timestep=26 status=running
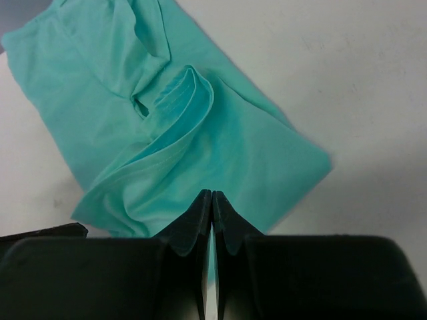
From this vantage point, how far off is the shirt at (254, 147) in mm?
241 millimeters
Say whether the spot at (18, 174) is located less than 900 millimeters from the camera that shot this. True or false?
true
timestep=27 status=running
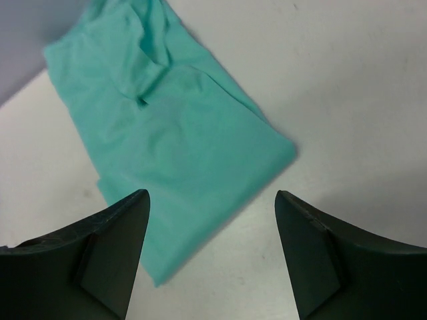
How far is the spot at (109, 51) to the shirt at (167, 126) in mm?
165 millimeters
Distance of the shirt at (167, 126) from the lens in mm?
311 millimeters
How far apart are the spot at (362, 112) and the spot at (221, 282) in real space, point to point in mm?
219 millimeters
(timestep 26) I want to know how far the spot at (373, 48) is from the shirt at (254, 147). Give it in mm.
133 millimeters
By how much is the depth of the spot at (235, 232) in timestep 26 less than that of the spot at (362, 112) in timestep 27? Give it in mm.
153 millimeters
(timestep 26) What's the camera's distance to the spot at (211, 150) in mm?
253 millimeters
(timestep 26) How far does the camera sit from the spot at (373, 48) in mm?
223 millimeters
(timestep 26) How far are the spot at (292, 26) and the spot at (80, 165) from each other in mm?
280 millimeters
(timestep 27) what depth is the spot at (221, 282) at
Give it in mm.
277 millimeters
